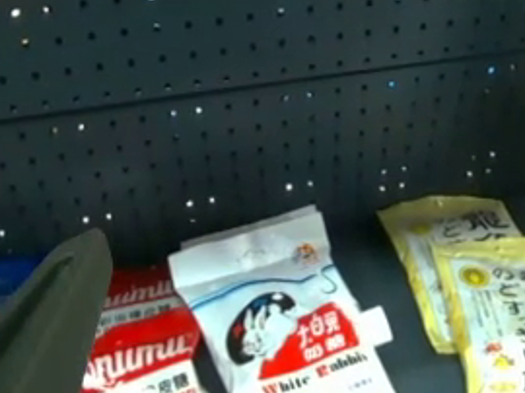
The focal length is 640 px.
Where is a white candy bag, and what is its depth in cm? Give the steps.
Position in the image: (259, 283)
Edges: (222, 376), (359, 311)
Size in pixels = √((359 − 222)² + (376 − 311)²) = 152 px
True size ≈ 12.4 cm
Depth = focal length × true size / size in pixels = 640 × 12.4 / 152 = 52.2 cm
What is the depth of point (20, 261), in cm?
58.5
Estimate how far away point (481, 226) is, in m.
0.64
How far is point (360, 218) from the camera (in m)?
0.67
